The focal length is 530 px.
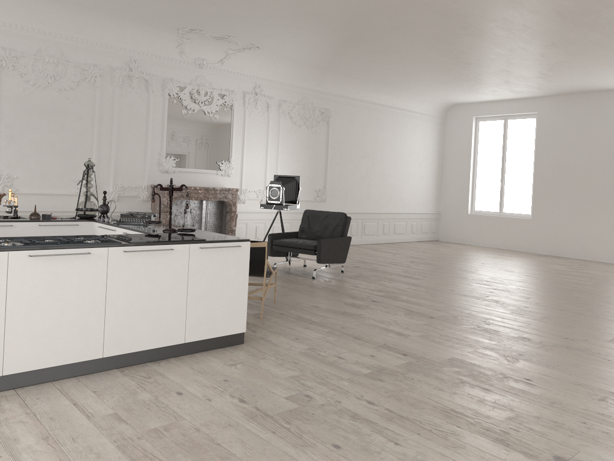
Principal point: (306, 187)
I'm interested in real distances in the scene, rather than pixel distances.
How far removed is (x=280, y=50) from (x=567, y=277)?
6491mm

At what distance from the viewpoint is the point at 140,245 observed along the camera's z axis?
384cm

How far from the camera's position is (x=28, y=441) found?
2.68 meters

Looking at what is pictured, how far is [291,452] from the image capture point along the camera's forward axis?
8.86ft

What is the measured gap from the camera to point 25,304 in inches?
131

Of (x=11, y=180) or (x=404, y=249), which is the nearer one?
(x=11, y=180)

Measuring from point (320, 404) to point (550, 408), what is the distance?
1506 millimetres

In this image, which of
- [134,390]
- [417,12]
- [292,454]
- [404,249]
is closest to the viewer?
[292,454]

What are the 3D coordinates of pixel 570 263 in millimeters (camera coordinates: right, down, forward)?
(5610, 1598, 11284)

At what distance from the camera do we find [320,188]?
1182 centimetres

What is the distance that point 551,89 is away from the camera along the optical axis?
39.5ft

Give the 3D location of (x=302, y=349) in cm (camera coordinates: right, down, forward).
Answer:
(-4, 134, 442)

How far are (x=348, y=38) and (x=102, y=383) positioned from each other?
678 centimetres

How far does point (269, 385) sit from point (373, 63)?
7969 mm

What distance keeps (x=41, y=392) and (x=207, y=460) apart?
1.36 meters

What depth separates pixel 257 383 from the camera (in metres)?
3.60

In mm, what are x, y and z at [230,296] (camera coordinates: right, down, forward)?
(-629, 894, 4361)

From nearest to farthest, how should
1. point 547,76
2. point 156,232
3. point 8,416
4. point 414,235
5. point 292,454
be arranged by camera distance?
point 292,454 → point 8,416 → point 156,232 → point 547,76 → point 414,235

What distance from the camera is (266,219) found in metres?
10.8

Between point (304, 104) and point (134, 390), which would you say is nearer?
point (134, 390)

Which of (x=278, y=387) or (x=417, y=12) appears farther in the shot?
(x=417, y=12)

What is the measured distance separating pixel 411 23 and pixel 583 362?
5178 millimetres

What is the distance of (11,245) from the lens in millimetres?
3354
